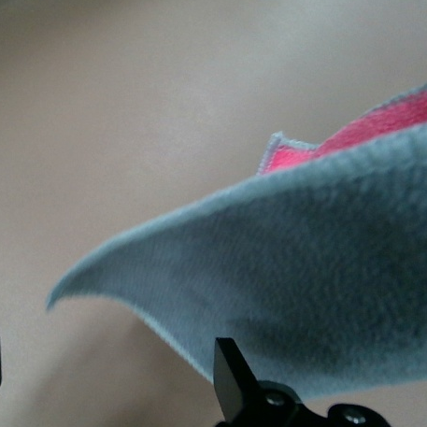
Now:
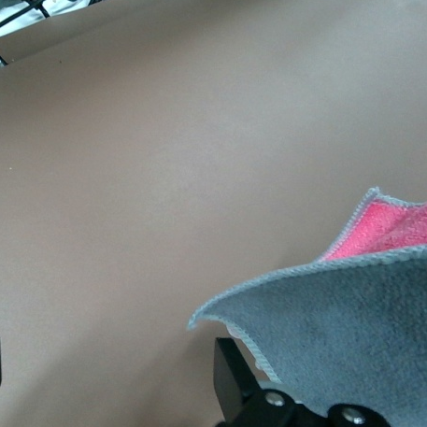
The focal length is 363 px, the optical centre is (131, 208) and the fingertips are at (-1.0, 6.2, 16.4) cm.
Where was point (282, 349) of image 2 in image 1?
[179, 321]
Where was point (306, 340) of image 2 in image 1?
[195, 309]
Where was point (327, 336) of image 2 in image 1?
[210, 303]
